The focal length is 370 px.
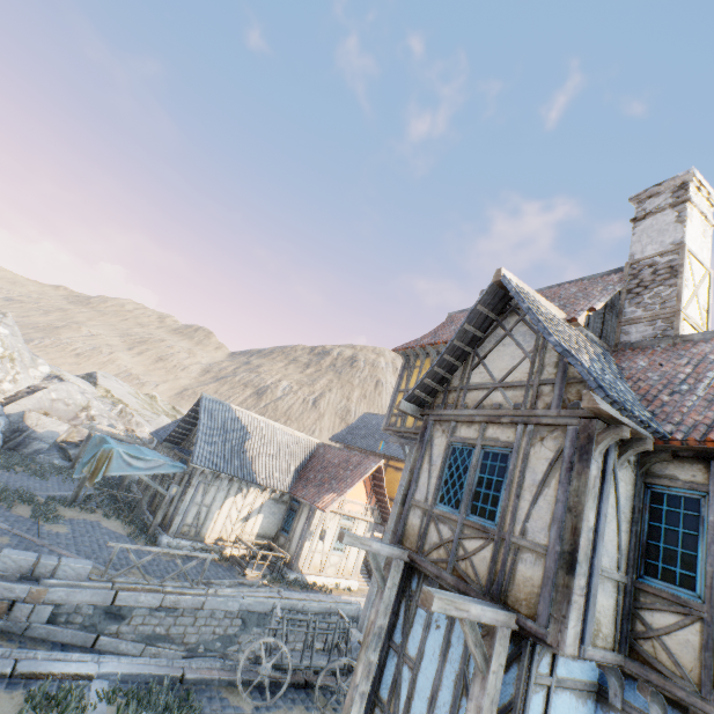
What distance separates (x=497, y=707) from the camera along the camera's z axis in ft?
15.6

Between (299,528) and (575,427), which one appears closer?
(575,427)

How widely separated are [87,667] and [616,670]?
9.25 meters

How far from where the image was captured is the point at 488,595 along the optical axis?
5.60 meters

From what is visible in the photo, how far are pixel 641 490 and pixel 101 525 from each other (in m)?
18.3

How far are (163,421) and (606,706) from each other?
1412 inches

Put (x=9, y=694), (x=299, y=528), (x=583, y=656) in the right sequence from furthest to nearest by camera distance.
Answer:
(x=299, y=528), (x=9, y=694), (x=583, y=656)

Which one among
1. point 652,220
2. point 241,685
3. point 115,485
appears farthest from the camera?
point 115,485

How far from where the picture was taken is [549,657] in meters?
5.11

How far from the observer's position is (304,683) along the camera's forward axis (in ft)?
30.2

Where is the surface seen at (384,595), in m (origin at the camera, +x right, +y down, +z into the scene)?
(0.53, 4.56, 7.06)

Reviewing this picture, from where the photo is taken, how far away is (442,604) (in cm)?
459

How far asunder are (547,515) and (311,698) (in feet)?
25.9

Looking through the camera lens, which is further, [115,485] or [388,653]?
[115,485]

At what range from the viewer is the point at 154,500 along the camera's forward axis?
18.2 m

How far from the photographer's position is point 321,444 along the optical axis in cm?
2256

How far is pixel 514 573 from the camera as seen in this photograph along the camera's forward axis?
17.8 feet

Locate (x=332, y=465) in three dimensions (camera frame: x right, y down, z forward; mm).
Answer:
(-1289, 5861, 19838)

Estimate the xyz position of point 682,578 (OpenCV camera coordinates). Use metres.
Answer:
(4.19, 2.86, 4.73)

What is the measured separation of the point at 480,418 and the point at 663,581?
3.39 metres

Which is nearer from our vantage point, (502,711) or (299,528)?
(502,711)

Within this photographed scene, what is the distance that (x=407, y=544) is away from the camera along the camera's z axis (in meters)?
7.57

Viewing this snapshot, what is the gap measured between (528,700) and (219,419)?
53.3 feet
